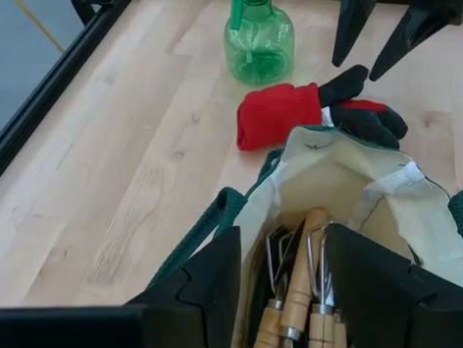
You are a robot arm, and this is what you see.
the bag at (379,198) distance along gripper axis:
6.5 cm
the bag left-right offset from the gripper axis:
Right: 6.0 cm
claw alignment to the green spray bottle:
Left: 0.3 cm, then up: 9.5 cm
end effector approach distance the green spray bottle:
30.3 cm
